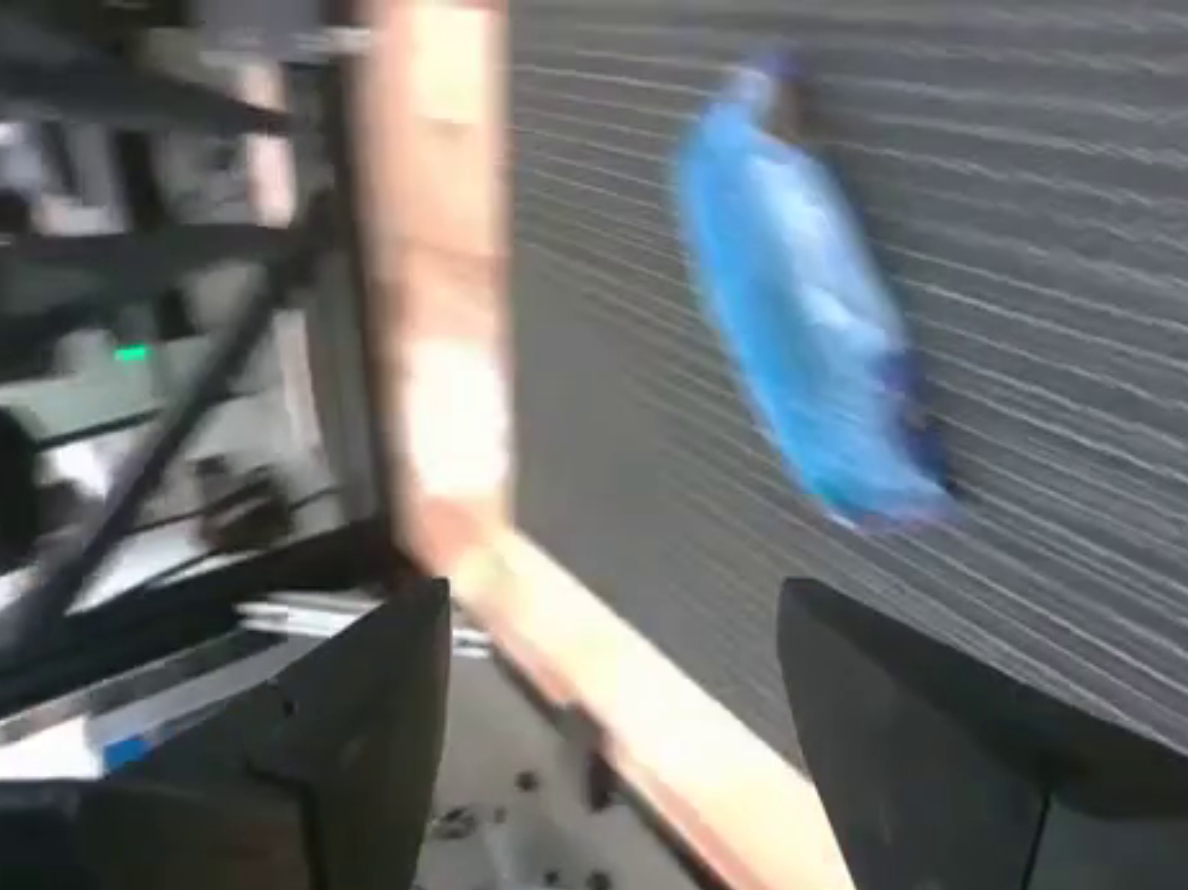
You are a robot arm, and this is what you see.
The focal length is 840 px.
Q: Does the blue bar at (806,309) surpass 7 centimeters in width? Reply YES or NO.
A: NO
Q: I'd like the distance from the camera to the blue bar at (806,309). Report lengths in centimeters. Number only.
A: 20.2
